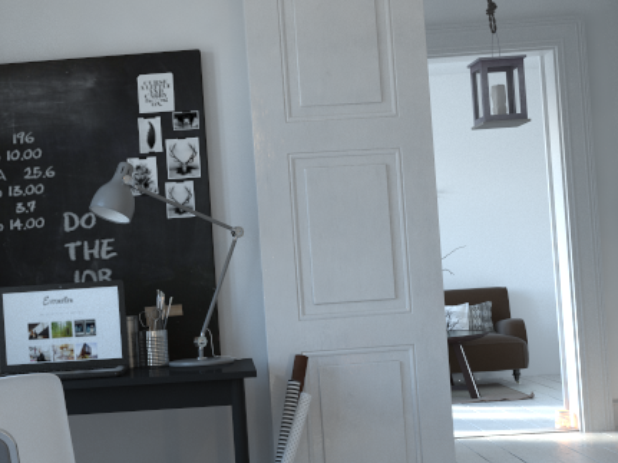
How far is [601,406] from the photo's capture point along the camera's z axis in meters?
7.84

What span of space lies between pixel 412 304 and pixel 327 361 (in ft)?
1.23

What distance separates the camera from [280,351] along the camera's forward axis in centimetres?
458

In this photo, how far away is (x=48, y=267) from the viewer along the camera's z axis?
4645 millimetres

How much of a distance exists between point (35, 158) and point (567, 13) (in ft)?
14.2

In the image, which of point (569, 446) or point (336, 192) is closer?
point (336, 192)

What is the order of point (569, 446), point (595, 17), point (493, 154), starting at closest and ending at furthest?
point (569, 446) → point (595, 17) → point (493, 154)

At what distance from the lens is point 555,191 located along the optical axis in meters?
8.08

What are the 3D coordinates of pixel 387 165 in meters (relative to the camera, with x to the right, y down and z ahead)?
(0.28, -0.24, 4.71)

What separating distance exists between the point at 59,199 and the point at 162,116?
492 mm

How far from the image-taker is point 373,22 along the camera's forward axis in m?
4.71

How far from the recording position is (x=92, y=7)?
15.6 feet

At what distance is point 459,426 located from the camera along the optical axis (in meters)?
8.43

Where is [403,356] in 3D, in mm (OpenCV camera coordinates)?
(340, 454, 4685)

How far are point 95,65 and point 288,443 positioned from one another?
157 cm

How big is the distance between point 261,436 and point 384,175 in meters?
1.07

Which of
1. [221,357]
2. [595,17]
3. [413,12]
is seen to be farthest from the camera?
[595,17]

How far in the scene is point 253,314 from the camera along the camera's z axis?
187 inches

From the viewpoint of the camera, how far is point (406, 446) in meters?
4.67

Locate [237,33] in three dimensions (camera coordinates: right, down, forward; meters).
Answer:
(-0.27, -0.74, 4.78)

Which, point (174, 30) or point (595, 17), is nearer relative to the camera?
point (174, 30)

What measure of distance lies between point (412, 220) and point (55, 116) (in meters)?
1.37
